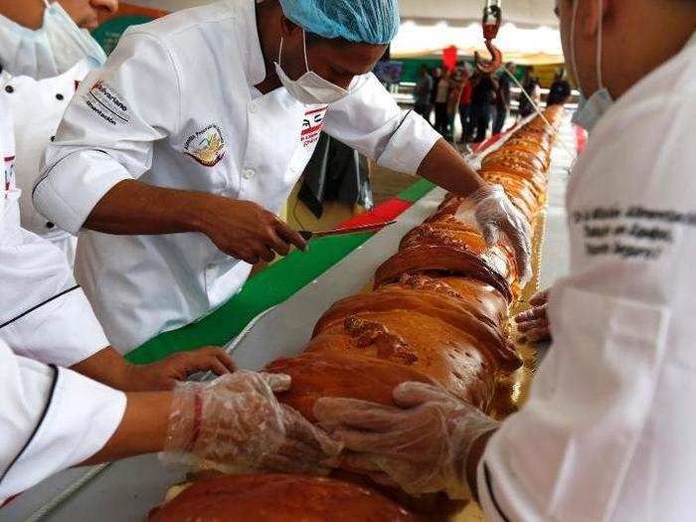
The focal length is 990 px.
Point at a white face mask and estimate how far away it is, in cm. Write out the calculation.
Location: (309, 84)
Opposite edges: (277, 61), (334, 101)
Size in pixels = sqrt((334 - 277)^2 + (101 - 61)^2) = 70 px
Real size ≈ 12.2 cm
Depth = focal length * real size / size in pixels = 990 * 12.2 / 70 = 172.5 cm
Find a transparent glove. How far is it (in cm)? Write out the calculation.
Location: (408, 438)
Opposite edges: (318, 419), (471, 448)
Size in pixels = sqrt((471 - 318)^2 + (448 - 419)^2) = 156 px
Real size ≈ 19.6 cm
Depth = focal length * real size / size in pixels = 990 * 19.6 / 156 = 124.4 cm
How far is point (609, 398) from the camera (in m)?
1.01
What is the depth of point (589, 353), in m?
1.02
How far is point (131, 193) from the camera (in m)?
1.59
